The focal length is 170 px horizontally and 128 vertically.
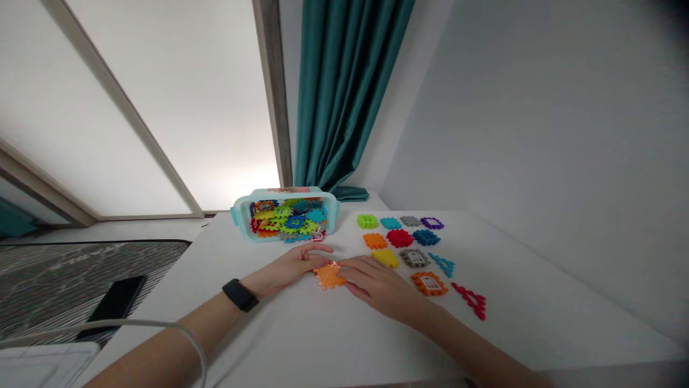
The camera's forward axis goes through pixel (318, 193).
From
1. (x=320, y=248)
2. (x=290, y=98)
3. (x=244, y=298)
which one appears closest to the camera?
(x=244, y=298)

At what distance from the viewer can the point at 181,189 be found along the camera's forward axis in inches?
50.38

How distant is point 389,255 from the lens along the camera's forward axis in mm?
409

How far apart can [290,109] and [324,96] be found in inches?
9.37

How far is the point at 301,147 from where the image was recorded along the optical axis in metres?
0.86

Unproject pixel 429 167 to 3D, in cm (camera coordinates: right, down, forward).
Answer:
(58.5, -18.5, 88.8)

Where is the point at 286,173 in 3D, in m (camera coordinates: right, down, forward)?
(-0.214, -0.173, 1.129)

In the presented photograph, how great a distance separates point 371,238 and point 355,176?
839 mm

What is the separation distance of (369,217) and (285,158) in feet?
2.46

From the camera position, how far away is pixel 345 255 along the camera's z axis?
0.42 m

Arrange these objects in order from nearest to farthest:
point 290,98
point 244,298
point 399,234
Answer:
point 244,298 → point 399,234 → point 290,98

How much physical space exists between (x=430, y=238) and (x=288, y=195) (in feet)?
1.34

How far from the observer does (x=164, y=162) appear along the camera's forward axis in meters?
1.09

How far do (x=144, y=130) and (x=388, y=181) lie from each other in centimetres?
148.7

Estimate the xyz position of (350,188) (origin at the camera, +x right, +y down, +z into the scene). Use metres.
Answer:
(0.237, -0.044, 1.255)

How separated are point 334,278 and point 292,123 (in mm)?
944

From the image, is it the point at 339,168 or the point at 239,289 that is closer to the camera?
the point at 239,289

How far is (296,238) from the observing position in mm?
442

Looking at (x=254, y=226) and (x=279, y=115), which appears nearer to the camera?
(x=254, y=226)

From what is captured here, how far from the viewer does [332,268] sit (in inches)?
12.27

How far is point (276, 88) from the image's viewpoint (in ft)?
2.58

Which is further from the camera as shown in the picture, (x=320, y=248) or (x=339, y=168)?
(x=339, y=168)

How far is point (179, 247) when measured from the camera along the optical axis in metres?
0.64
